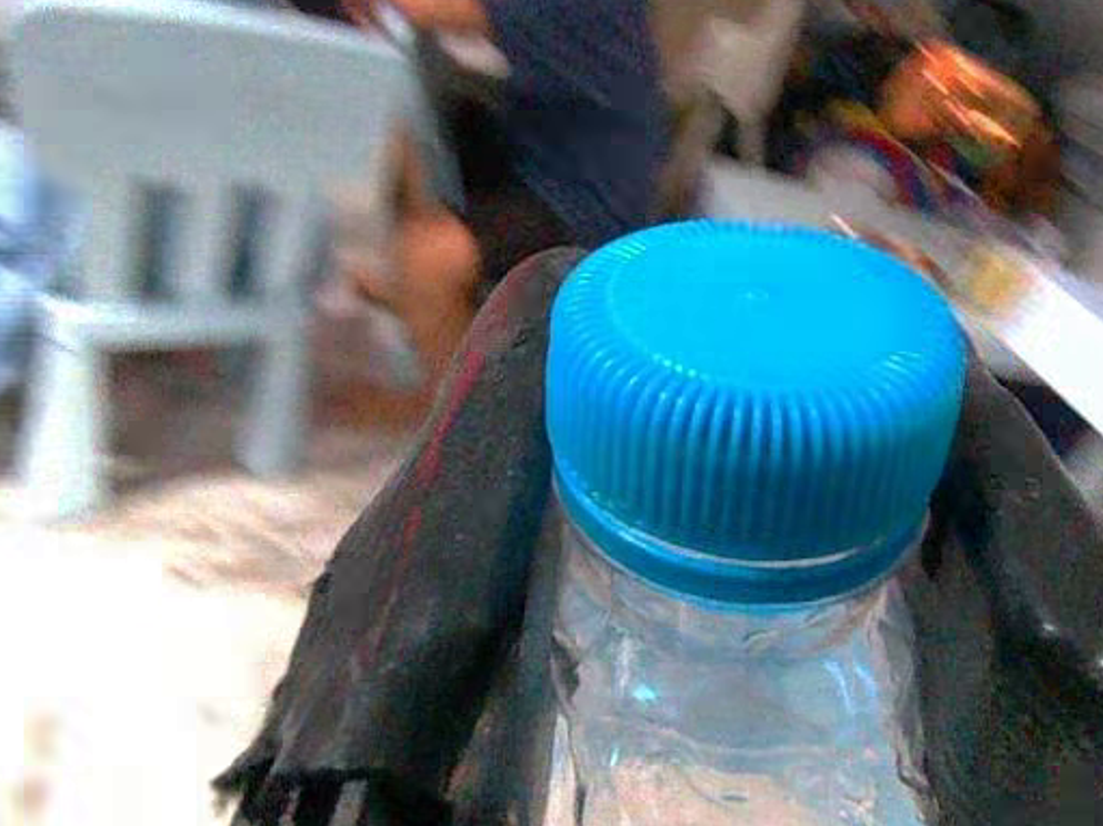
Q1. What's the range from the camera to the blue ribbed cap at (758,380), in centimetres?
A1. Looks like 5.8 cm.

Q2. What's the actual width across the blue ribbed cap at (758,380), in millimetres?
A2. Just about 29 mm.

